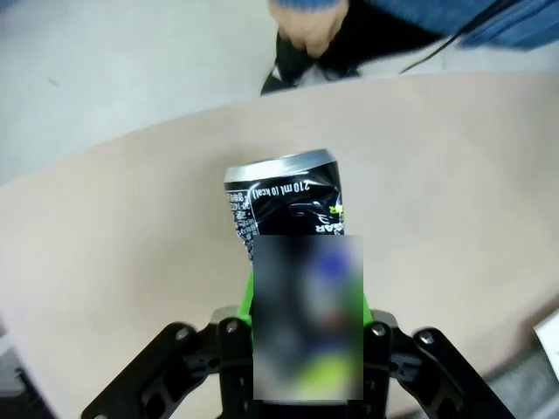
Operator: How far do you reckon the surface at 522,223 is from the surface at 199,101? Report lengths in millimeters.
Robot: 1063 millimeters.
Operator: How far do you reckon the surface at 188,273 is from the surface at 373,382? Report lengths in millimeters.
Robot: 185 millimeters.
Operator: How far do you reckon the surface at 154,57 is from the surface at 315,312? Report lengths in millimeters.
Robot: 1219 millimeters.
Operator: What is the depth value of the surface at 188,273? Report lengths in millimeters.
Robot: 242 millimeters.
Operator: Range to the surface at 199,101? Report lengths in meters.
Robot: 1.08 meters.
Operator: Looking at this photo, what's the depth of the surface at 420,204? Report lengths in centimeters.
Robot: 25 centimeters.
